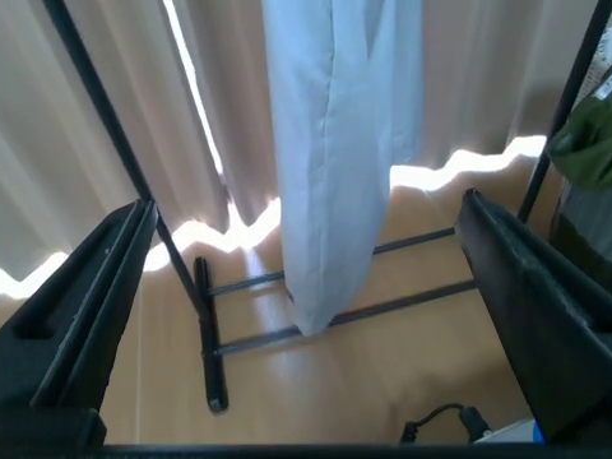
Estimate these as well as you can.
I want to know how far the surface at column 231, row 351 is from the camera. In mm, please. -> 890 millimetres
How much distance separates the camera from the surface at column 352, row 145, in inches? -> 18 inches
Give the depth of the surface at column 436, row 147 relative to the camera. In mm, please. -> 1109 millimetres
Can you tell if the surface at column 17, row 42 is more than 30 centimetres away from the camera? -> Yes
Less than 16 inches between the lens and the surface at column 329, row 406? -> No
